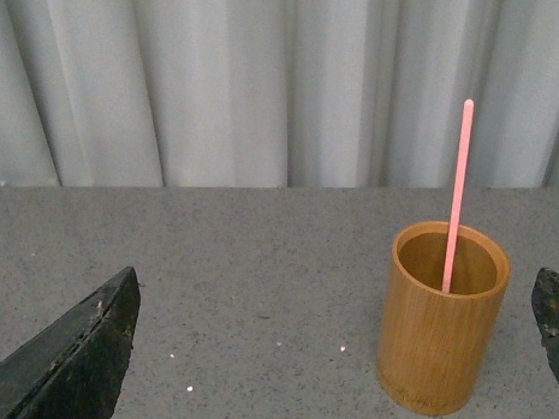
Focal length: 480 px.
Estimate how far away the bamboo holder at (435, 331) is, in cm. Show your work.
Real size ≈ 7.5 cm
Edges: (386, 301), (491, 335)
Apparent size = sqrt((491 - 386)^2 + (335 - 301)^2) = 110 px
Distance = focal length * real size / apparent size = 480 * 7.5 / 110 = 32.7 cm
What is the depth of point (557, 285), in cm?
9.3
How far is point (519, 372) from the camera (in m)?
0.402
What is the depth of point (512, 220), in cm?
59.2
